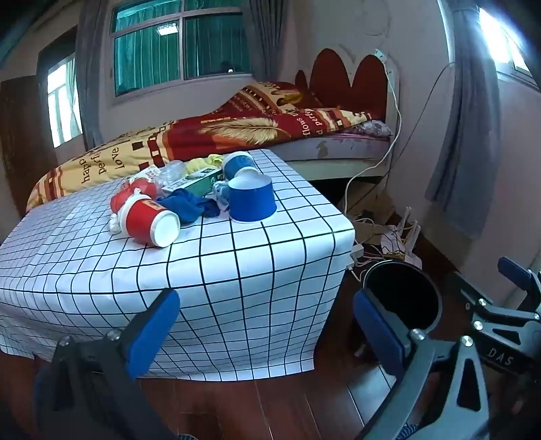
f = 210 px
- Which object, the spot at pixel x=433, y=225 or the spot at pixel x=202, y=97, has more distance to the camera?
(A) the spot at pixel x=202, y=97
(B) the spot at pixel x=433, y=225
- (A)
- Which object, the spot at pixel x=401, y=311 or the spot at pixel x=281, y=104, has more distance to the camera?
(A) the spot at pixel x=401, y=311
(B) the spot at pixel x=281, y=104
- (B)
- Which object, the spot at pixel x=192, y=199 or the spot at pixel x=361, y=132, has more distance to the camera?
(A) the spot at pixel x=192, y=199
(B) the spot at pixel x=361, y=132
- (B)
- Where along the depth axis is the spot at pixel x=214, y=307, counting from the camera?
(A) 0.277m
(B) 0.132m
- (A)
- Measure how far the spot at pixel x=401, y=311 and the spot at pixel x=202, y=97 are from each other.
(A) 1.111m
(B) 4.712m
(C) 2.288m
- (C)
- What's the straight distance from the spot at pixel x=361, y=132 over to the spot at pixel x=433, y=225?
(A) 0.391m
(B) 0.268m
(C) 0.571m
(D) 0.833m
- (C)
